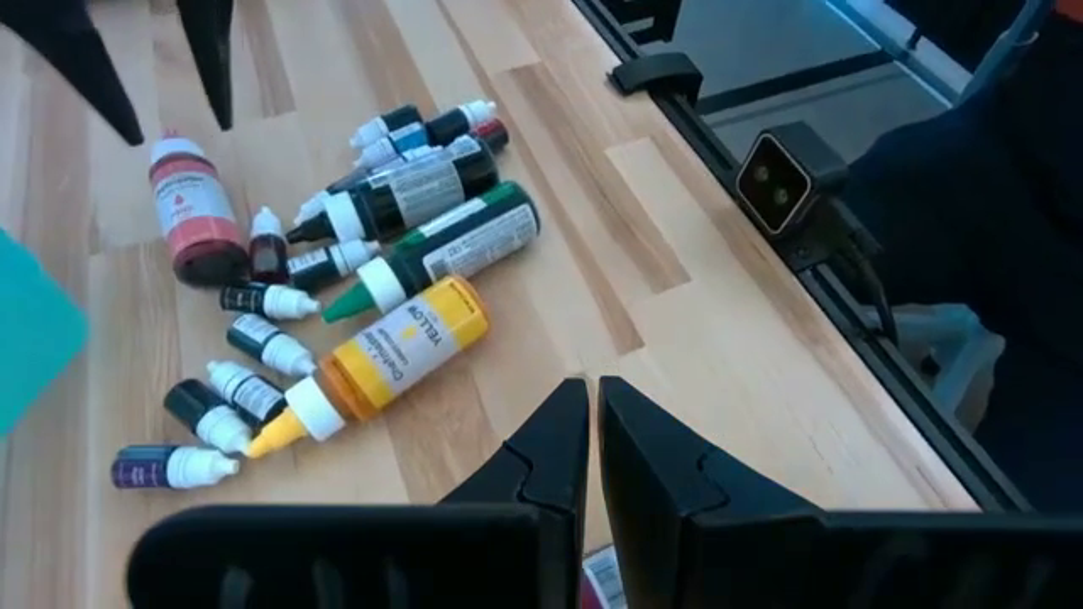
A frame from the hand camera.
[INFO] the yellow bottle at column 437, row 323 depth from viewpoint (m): 0.252
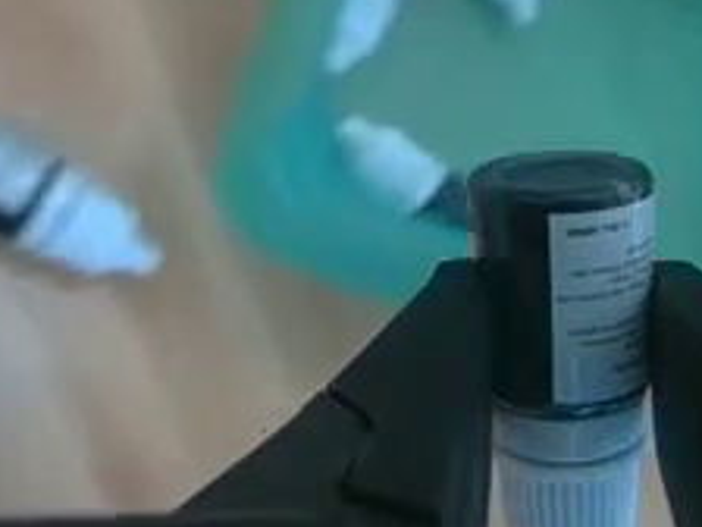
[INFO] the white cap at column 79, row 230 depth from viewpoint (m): 0.191
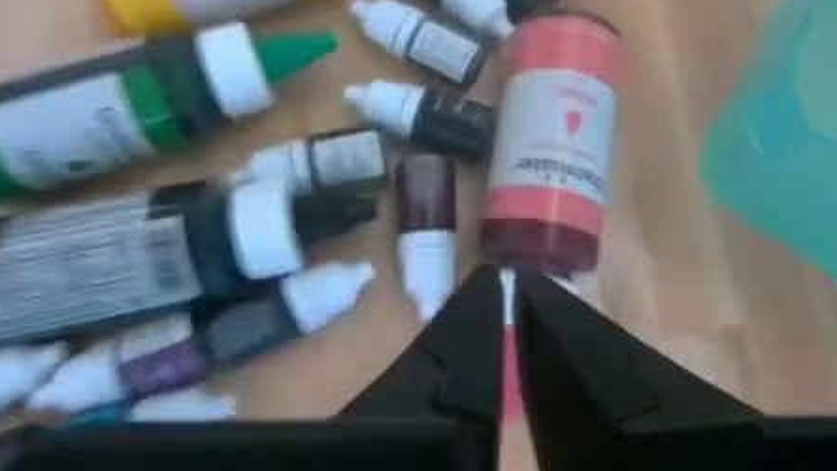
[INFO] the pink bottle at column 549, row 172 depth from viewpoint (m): 0.170
